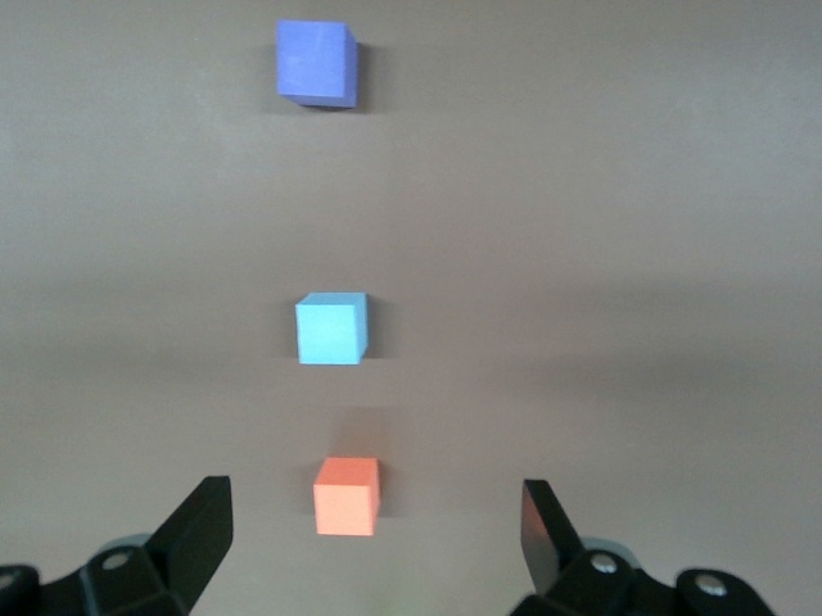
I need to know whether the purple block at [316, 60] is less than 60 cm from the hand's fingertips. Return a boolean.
true
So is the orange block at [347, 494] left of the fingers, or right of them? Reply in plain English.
In this image, the orange block at [347, 494] sits on the gripper's left.
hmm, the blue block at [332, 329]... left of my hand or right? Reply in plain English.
In this image, the blue block at [332, 329] sits on the gripper's left.
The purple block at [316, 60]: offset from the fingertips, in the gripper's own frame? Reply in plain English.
The TCP reaches the purple block at [316, 60] after a tool-frame translation of 7.1 cm to the left, 24.3 cm up and 29.3 cm forward.
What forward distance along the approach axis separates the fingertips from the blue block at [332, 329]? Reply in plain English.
Ignoring sideways offset, the blue block at [332, 329] is ahead of the fingertips along the approach axis by 32.2 cm.
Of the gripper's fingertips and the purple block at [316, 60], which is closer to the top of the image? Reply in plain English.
The purple block at [316, 60] is nearer the top of the image than the gripper's fingertips.
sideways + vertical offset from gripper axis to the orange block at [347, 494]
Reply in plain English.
To line the gripper up with the orange block at [347, 494] in its own frame, it should move 5.8 cm to the left and 18.2 cm down.
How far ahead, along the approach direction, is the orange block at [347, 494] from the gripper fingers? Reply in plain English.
The gripper's remaining advance to be level with the orange block at [347, 494] is 35.4 cm.
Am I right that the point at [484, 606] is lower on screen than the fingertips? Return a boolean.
True.
